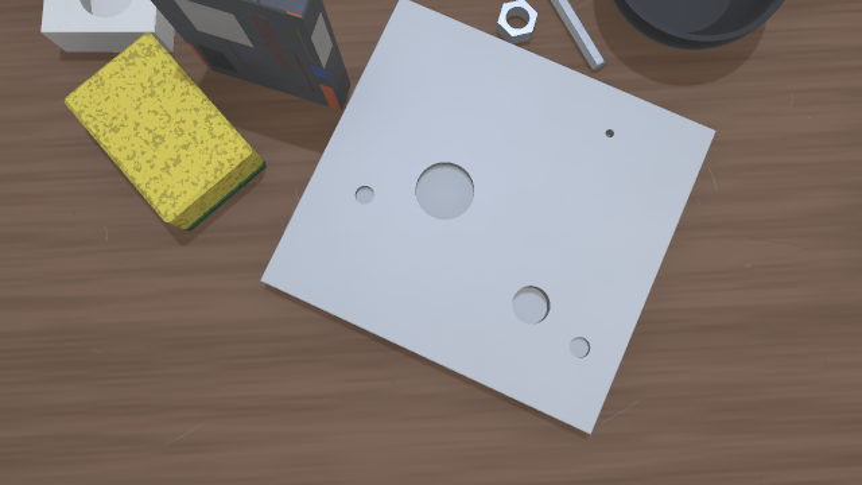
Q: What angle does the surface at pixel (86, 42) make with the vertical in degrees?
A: 0
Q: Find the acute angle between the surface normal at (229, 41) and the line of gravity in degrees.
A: 90
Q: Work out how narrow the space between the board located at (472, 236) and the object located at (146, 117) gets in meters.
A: 0.03
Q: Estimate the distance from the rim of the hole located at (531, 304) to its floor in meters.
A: 0.01
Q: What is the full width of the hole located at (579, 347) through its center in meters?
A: 0.01
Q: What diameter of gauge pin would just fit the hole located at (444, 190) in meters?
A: 0.03
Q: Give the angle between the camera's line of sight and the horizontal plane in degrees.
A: 82
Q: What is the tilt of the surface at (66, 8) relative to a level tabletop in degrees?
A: 0
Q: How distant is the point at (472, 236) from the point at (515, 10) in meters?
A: 0.13
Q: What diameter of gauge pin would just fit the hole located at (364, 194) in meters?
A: 0.01
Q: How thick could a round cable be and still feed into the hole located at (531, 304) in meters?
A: 0.02
